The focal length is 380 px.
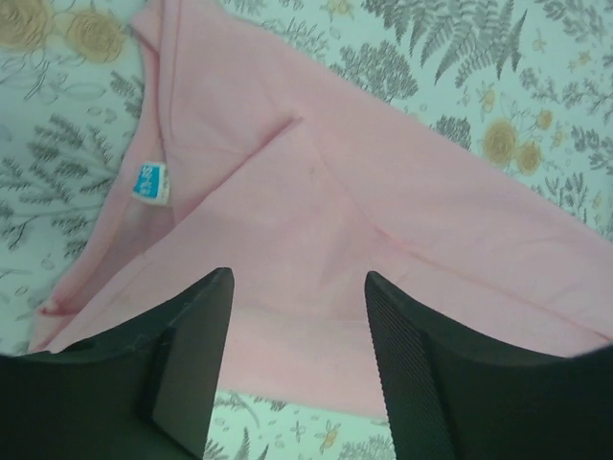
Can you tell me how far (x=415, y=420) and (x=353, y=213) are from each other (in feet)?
0.705

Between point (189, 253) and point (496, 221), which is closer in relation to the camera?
point (189, 253)

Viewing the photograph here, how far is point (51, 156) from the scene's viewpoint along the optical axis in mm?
210

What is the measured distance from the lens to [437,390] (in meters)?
0.070

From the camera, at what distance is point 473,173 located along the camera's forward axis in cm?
32.5

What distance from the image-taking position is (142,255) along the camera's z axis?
0.239 meters

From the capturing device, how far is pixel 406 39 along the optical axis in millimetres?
276

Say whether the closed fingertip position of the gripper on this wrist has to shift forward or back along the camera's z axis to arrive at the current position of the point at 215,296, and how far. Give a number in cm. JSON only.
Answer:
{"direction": "back", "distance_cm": 2.7}

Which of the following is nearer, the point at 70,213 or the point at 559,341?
the point at 70,213

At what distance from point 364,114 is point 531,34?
17.7 cm

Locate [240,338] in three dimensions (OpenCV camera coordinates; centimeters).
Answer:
(-4.3, 7.7, 27.6)

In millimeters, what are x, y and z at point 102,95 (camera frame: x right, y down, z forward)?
(-113, -79, 213)

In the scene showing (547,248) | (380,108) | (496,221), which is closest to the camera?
(380,108)

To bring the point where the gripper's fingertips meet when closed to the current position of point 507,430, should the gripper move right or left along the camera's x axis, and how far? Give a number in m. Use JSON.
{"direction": "right", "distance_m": 0.031}

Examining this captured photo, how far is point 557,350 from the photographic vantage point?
0.424 m

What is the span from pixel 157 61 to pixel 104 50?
2.8cm

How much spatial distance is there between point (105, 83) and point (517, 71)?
32.3 cm

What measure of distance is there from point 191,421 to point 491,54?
1.126ft

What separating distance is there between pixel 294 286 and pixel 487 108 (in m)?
0.221

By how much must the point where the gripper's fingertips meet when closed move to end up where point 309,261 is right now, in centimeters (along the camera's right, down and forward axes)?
(1.0, 0.3, 13.5)

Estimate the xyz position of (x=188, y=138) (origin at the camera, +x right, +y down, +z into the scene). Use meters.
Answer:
(-0.070, -0.060, 0.235)

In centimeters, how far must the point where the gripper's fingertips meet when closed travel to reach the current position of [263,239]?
12.1

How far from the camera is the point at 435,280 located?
33.4cm

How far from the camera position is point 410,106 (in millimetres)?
289

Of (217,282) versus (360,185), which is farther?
(360,185)

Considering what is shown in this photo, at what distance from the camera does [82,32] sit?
0.204 m

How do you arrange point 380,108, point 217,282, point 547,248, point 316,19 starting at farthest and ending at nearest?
point 547,248
point 380,108
point 316,19
point 217,282
